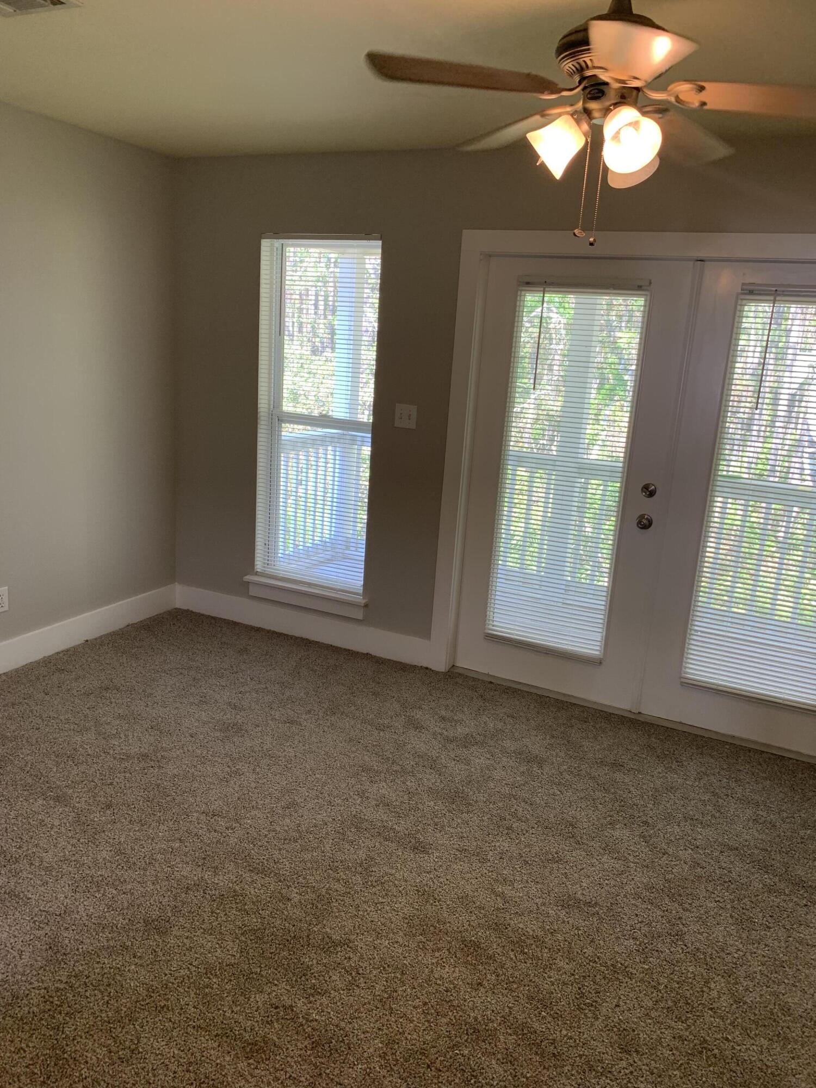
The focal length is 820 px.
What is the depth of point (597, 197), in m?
1.75
